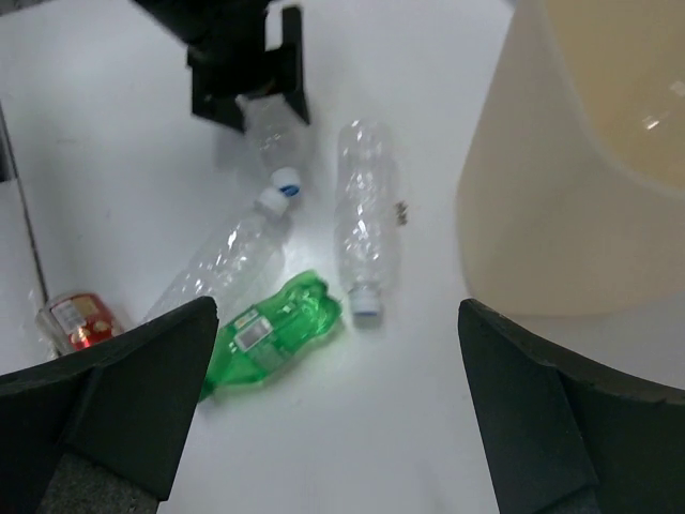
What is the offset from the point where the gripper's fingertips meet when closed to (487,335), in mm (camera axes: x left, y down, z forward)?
(-44, 4, -31)

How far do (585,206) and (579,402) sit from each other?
0.600ft

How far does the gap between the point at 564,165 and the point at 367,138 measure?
0.885ft

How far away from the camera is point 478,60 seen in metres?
0.56

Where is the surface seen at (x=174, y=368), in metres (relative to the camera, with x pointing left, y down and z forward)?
(0.049, 0.032, 0.116)

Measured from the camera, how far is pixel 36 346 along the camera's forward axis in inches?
16.53

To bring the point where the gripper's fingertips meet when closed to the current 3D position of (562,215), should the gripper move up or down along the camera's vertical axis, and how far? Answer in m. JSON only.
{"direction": "up", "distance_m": 0.041}

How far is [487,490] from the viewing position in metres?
0.37

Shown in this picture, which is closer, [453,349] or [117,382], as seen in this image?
[117,382]

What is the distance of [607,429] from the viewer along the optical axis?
0.203ft

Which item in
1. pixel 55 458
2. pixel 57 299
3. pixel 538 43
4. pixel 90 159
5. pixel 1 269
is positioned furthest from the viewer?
pixel 90 159

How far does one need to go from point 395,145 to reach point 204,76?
22.7 cm

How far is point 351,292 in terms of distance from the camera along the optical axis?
1.351ft

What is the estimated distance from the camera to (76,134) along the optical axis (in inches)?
20.54

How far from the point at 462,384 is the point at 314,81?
16.27 inches

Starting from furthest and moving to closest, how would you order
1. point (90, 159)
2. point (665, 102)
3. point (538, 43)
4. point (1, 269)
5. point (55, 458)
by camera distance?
point (90, 159)
point (1, 269)
point (665, 102)
point (538, 43)
point (55, 458)

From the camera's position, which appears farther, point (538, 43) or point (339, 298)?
point (339, 298)

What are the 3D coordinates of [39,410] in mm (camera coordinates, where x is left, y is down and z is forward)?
(50, 25, 67)

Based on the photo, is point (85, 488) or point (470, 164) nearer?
point (85, 488)

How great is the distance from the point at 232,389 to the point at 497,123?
1.097ft

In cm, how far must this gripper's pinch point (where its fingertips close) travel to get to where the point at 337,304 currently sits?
25.4

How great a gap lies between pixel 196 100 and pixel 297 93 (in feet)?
0.38

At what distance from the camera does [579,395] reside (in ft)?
0.23

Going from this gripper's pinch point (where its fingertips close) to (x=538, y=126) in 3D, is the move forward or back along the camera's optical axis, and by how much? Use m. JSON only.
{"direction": "forward", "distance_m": 0.090}

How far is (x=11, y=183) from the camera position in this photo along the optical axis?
49.2 cm

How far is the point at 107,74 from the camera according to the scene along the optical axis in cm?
55.8

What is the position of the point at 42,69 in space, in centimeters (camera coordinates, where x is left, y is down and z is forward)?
(41.9, -25.0, 56.2)
